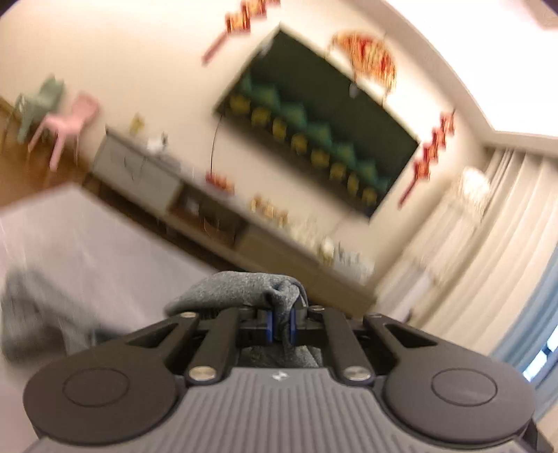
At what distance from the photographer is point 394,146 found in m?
1.770

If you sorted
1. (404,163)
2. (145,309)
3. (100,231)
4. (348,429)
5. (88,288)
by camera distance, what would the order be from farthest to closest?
(404,163) > (100,231) > (145,309) > (88,288) > (348,429)

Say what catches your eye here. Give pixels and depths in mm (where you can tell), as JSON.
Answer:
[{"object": "dark wall panel", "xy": [313, 118], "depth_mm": 1617}, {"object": "grey garment", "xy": [240, 289]}, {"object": "long cabinet", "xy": [209, 208], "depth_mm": 1683}]

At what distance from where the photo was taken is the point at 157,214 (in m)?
1.443

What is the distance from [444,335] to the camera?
169.5 cm

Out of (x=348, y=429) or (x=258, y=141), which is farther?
(x=258, y=141)

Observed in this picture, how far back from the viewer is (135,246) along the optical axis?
1.666ft

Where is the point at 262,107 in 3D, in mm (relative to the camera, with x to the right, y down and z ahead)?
(-119, -861, 1545)

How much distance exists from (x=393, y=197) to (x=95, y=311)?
7.048ft

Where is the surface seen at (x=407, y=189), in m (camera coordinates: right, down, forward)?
(1.079, -0.432, 2.013)

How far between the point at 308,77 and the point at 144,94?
114.9cm

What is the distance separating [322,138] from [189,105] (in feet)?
3.098

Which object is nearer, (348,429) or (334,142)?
(348,429)

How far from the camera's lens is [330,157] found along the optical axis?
173.2 cm

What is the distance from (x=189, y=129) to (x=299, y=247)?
1.098 metres

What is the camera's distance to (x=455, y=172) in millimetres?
2044

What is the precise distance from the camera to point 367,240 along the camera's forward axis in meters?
2.114

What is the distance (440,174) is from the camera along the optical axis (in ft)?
6.638
